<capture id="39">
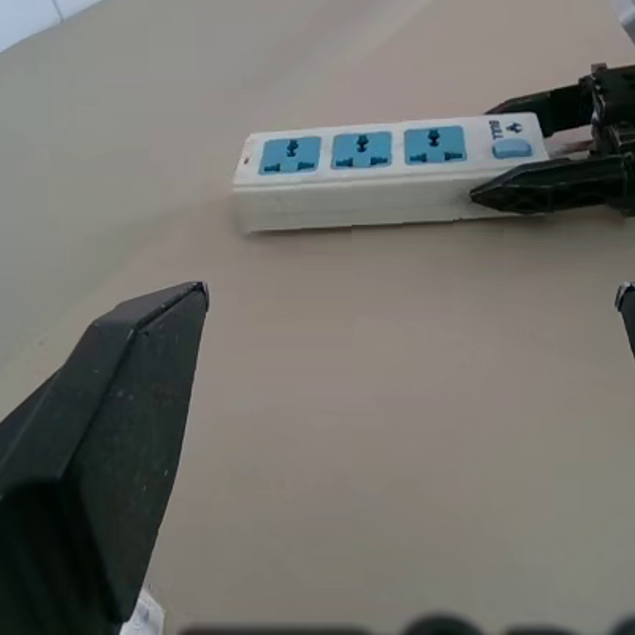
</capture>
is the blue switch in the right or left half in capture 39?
Right.
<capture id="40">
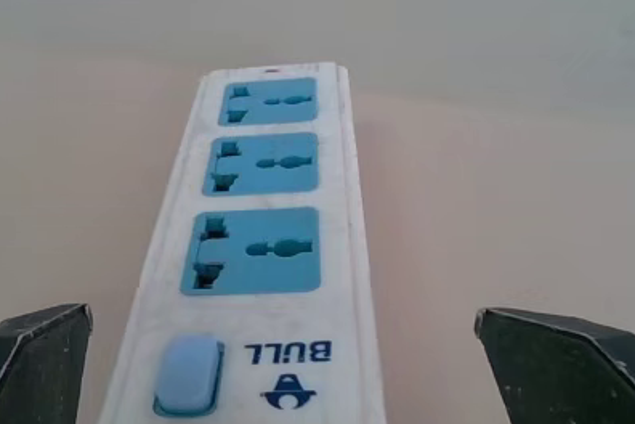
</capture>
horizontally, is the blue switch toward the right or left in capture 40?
Left.
